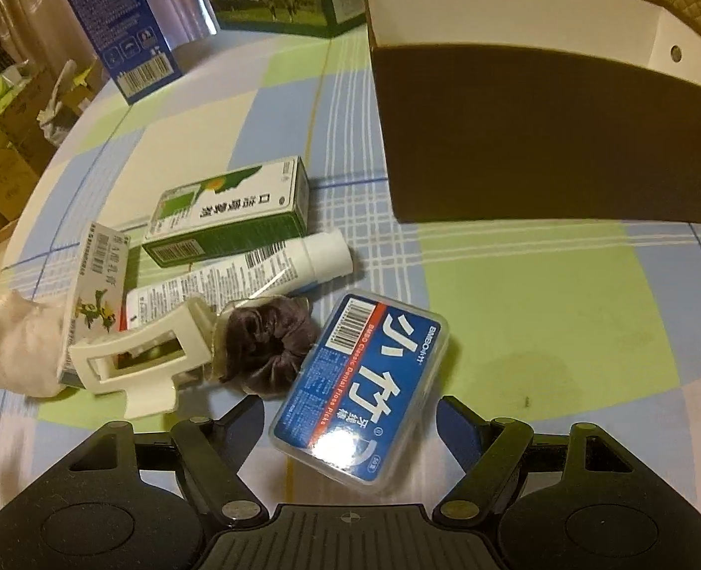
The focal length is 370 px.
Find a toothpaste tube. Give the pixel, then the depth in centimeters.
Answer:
(251, 273), 20.0 centimeters

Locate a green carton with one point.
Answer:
(231, 213)

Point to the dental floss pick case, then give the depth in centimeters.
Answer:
(363, 392), 14.7 centimeters

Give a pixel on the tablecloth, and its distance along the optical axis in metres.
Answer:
(525,317), 0.184 metres

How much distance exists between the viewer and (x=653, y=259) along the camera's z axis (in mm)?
186

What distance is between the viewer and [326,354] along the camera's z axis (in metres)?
0.159

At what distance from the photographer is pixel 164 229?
0.227m

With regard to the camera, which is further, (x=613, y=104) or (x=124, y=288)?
(x=124, y=288)

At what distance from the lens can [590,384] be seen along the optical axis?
0.158m

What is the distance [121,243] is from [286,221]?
14.1cm

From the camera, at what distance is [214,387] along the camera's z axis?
193 millimetres

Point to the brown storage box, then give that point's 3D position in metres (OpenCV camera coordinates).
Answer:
(550,138), at (0.100, -0.076, 0.159)

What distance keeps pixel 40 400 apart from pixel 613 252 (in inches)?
16.64

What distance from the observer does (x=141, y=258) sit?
0.846 ft

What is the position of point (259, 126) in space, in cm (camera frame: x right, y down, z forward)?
(-8.2, -14.5, 31.4)

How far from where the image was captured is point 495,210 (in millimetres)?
213

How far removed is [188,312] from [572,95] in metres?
0.204

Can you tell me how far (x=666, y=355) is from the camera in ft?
0.506

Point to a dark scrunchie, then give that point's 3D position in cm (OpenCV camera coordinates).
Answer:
(266,347), at (-4.0, 3.0, 17.6)

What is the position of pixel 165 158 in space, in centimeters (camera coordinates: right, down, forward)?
(-18.0, -12.7, 32.1)

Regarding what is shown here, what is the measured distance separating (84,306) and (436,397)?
219mm

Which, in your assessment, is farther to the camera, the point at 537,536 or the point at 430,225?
the point at 430,225
